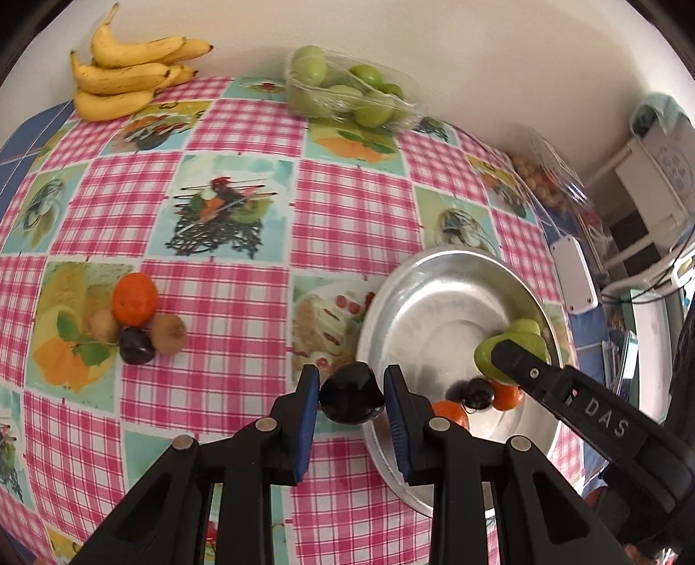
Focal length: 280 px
depth gap point (557, 352) vs point (576, 402) - 15.2 centimetres
depth order the tangerine at pixel (135, 300) vs the steel bowl at pixel (440, 268) - farther - the steel bowl
farther of the dark plum at pixel (351, 392) and point (226, 374) - point (226, 374)
Distance (the tangerine at pixel (135, 300), the dark plum at pixel (351, 392)) - 14.6 centimetres
point (180, 202) vs point (237, 165) closest - point (180, 202)
